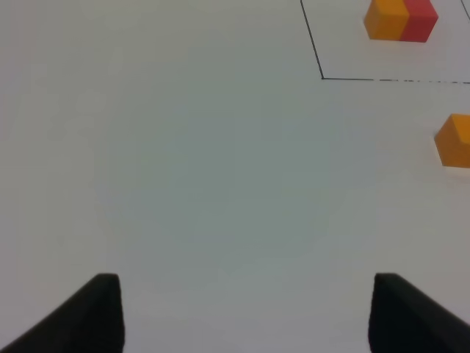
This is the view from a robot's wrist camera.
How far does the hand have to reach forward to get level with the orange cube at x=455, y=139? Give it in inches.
13.0 in.

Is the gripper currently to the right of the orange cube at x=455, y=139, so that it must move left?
Nope.

